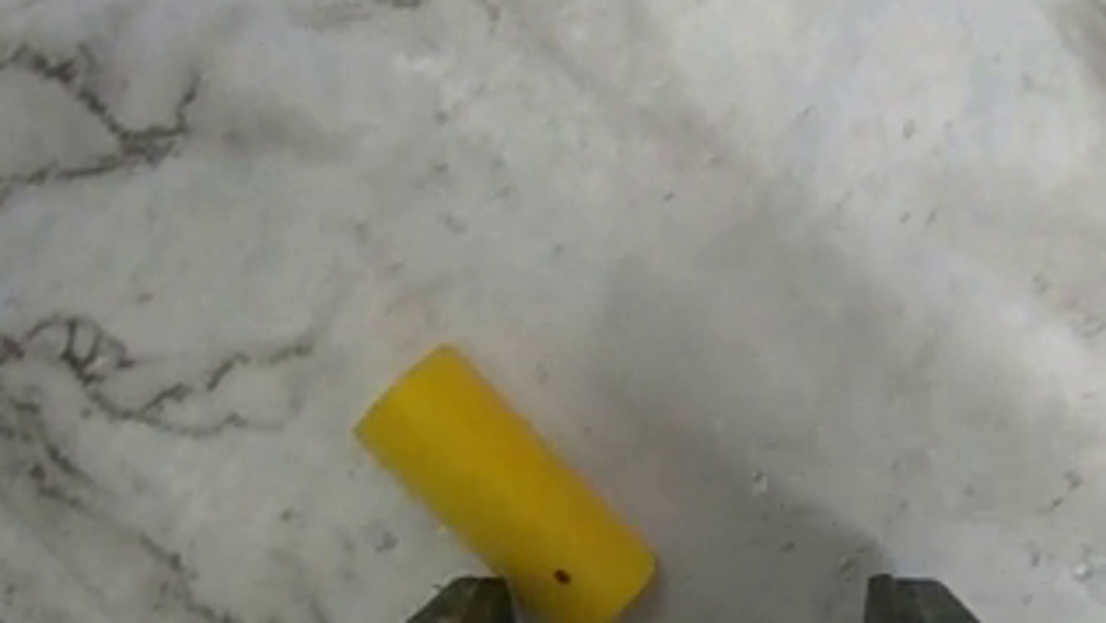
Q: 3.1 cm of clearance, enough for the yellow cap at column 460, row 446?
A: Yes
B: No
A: A
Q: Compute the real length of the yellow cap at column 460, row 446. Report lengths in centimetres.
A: 3.1 cm
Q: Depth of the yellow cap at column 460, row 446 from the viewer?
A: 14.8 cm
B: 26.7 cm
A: A
